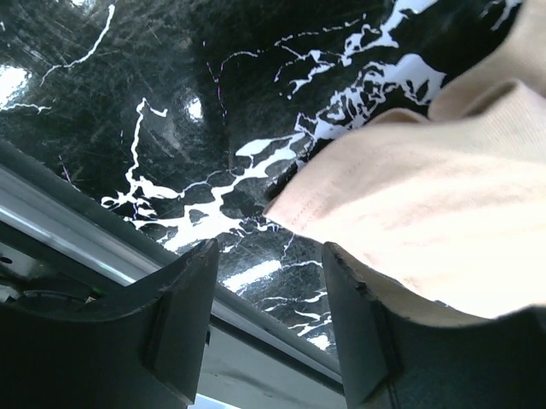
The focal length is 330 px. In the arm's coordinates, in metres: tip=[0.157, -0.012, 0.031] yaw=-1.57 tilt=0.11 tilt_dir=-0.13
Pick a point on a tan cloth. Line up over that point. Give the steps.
Tan cloth: pixel (435, 202)
Where the gripper would land: (270, 216)
Error right in the image ≈ 0.083 m
Error up in the image ≈ 0.006 m
Image right, in the arm's axes = (cos(yaw), sin(yaw)) = (cos(-1.57), sin(-1.57)) = (0.001, -1.000)
Image up, in the arm's axes = (-sin(yaw), cos(yaw)) = (1.000, 0.001)
Move = error right × image right + error up × image up = 0.083 × (0.001, -1.000) + 0.006 × (1.000, 0.001) = (0.006, -0.083) m
New position = tip + move = (0.157, -0.012) + (0.006, -0.083) = (0.163, -0.095) m
Distance to move = √(0.006² + (-0.083)²) = 0.083 m
Lined up before moving (within 0.02 m)? 0.083 ≥ 0.02, so no
